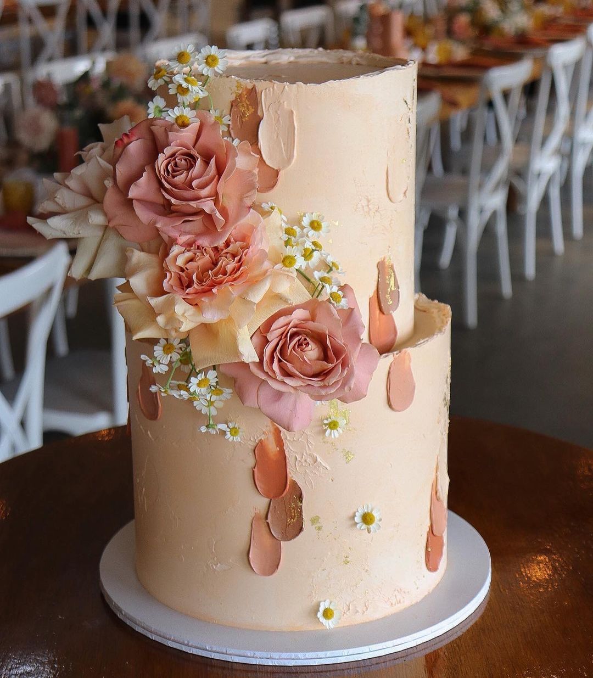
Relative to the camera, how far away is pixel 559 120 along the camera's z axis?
163 inches

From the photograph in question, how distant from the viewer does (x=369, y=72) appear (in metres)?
0.83

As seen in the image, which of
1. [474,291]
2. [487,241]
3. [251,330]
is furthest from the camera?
[487,241]

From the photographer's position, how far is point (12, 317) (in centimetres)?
365

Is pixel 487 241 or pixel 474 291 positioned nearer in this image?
pixel 474 291

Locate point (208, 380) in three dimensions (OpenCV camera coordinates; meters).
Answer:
(-0.07, 0.03, 0.78)

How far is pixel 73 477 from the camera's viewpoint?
113cm

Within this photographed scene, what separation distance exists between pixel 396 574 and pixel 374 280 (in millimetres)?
277

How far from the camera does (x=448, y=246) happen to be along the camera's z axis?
13.6ft

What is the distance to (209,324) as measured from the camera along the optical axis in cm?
74

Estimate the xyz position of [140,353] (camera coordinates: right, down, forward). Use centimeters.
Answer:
(-14, 1, 85)

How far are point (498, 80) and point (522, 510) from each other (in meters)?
2.59

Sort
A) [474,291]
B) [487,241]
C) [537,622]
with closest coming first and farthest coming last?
[537,622]
[474,291]
[487,241]

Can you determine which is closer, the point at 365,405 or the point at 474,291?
the point at 365,405

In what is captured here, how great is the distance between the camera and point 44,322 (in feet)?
5.75

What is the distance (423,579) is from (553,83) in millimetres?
5193

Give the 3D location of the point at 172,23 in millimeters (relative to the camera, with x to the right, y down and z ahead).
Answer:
(-952, -2427, 7215)

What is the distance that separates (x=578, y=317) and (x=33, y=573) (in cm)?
303

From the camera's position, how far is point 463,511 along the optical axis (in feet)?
3.46

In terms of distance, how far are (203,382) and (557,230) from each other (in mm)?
3869

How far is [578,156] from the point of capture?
461 centimetres

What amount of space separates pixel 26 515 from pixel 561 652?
0.58 meters
